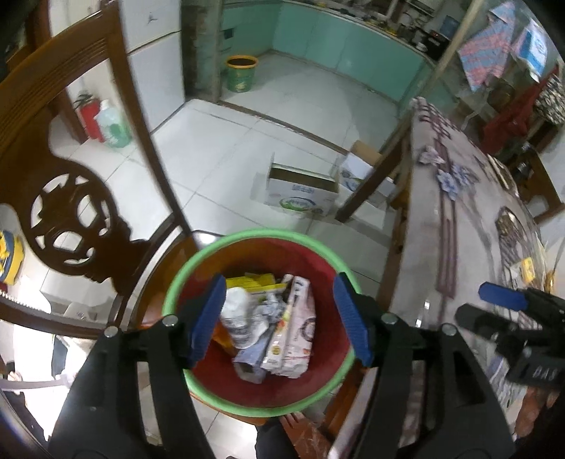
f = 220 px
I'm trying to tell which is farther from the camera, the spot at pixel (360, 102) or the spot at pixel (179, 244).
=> the spot at pixel (360, 102)
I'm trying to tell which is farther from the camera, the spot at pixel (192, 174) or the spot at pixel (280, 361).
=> the spot at pixel (192, 174)
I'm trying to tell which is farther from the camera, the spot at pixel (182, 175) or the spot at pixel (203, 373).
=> the spot at pixel (182, 175)
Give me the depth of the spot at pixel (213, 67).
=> 1.162 metres
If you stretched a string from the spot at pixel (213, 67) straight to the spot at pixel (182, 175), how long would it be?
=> 0.811 metres
